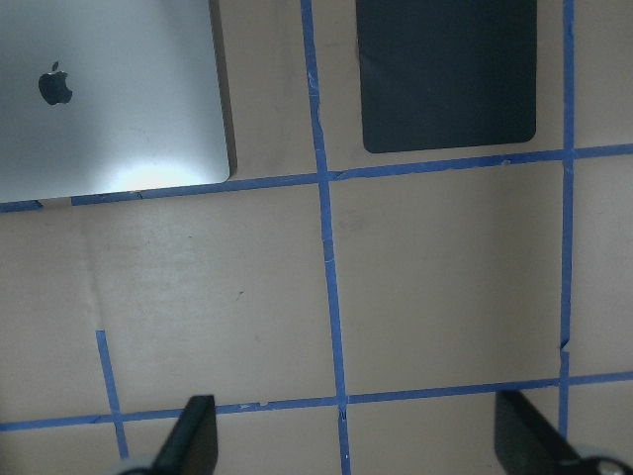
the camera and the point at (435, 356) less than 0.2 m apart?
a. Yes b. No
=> b. No
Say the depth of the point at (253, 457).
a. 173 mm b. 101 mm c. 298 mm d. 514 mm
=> d. 514 mm
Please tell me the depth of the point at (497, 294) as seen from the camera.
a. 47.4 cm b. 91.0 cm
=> a. 47.4 cm
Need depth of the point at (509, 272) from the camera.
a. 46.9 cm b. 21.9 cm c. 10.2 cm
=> a. 46.9 cm
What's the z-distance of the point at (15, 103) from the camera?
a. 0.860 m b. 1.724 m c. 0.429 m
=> c. 0.429 m
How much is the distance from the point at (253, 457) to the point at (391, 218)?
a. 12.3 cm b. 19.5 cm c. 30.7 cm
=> c. 30.7 cm
